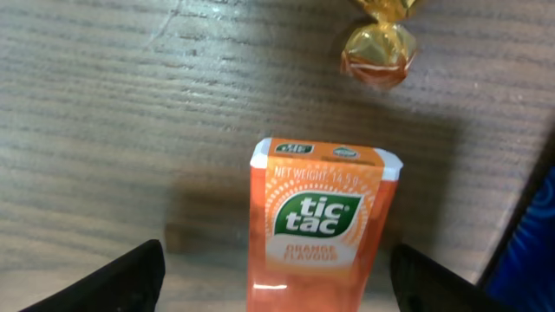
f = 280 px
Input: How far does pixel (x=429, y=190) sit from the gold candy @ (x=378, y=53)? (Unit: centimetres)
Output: around 4.4 centimetres
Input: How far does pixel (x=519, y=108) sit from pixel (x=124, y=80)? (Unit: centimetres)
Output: around 10.7 centimetres
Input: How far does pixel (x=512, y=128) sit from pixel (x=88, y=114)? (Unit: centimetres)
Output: around 12.0 centimetres
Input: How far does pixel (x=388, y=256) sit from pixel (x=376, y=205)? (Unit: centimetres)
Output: around 3.0 centimetres
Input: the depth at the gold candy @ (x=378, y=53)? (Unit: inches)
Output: around 2.8 inches
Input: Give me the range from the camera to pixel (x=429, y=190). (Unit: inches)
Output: around 3.3 inches
